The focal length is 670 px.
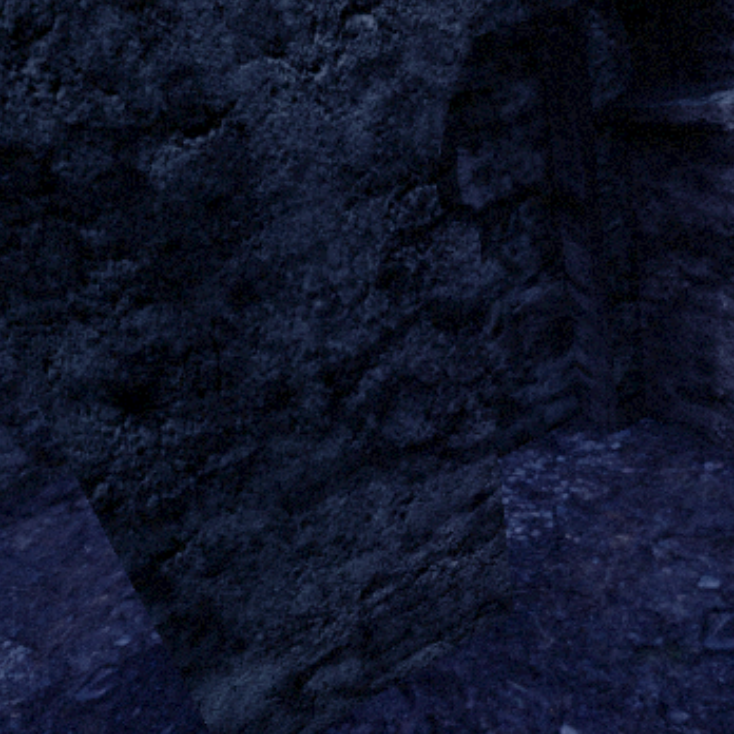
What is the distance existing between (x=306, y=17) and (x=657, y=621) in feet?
6.63

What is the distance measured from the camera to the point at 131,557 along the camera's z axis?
160cm

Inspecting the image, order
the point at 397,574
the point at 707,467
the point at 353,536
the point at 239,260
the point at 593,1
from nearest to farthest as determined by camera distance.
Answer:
1. the point at 239,260
2. the point at 353,536
3. the point at 397,574
4. the point at 593,1
5. the point at 707,467

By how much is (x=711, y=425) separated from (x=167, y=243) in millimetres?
2416

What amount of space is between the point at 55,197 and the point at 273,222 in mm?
461

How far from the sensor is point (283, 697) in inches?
77.4

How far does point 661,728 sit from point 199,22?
2.11 metres

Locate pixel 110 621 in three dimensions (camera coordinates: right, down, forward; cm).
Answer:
(-108, 107, 270)

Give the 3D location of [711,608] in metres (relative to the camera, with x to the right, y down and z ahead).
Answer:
(1.09, 0.78, 2.22)

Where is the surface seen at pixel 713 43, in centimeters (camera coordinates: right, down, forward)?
(107, -101, 228)

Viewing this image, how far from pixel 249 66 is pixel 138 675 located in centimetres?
213

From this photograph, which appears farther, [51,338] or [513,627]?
[513,627]

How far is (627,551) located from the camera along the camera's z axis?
8.23 feet

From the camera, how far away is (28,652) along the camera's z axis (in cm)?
263

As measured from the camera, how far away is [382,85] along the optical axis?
156 centimetres

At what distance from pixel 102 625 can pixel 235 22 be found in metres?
2.37

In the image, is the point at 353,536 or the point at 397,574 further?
the point at 397,574

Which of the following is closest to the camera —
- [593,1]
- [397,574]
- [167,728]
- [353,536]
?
[353,536]

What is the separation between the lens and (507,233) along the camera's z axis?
2.81 meters

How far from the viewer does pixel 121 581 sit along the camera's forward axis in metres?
2.92

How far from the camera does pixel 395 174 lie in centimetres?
164

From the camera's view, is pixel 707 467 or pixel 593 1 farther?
pixel 707 467

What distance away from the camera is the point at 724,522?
2.55 metres
